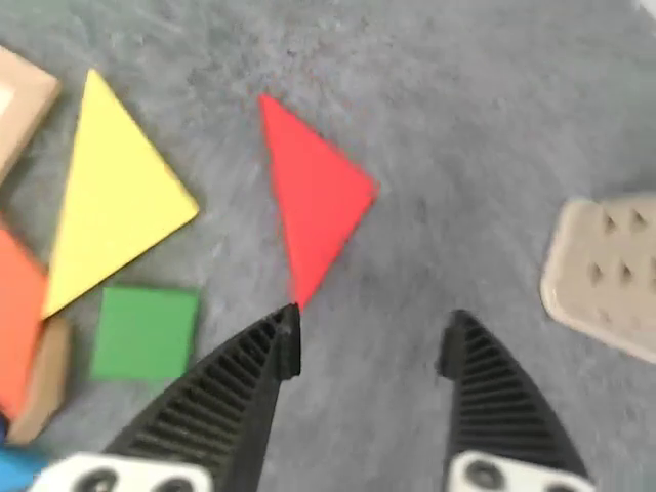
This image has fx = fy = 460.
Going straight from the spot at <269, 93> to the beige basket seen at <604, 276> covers 18.6cm.
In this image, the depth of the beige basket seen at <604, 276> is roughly 23.1cm.
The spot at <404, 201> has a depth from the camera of 23.7cm.
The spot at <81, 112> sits 18.3cm from the camera.
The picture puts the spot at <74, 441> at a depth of 18.5cm.
